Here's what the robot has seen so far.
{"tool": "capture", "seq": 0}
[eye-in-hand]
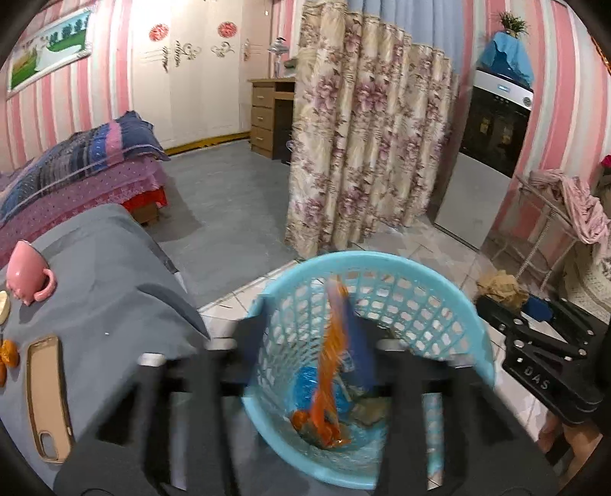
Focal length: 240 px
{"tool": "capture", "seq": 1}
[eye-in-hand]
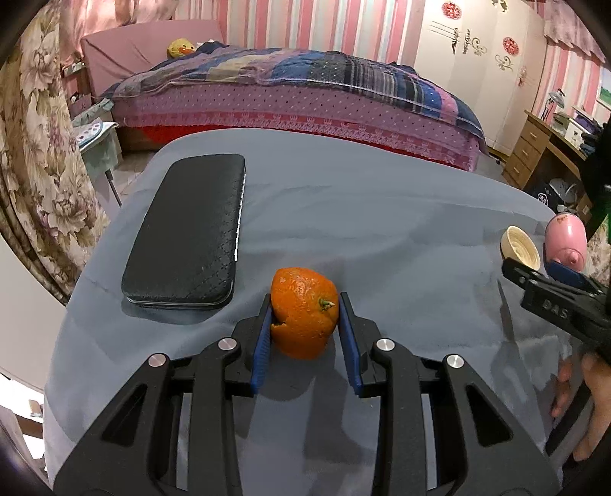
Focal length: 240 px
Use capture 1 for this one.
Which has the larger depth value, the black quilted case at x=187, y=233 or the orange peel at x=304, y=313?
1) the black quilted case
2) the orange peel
1)
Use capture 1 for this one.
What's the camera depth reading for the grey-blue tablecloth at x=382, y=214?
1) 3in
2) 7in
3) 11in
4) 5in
2)
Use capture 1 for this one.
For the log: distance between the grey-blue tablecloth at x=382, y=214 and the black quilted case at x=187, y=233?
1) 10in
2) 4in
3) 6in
3)
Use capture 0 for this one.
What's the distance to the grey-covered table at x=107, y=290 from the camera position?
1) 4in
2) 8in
2)
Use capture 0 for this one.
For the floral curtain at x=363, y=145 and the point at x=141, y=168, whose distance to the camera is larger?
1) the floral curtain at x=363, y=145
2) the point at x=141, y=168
2)
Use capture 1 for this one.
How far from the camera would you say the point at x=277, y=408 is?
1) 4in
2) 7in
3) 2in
1)
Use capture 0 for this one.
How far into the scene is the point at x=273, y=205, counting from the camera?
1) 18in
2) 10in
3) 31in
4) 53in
4)
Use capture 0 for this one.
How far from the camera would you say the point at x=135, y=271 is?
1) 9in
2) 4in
1)
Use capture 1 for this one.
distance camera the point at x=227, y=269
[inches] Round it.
5in.
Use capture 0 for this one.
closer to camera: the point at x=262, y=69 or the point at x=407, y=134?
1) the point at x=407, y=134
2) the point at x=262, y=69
1)
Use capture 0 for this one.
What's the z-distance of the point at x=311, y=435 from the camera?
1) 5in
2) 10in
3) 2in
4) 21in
2)
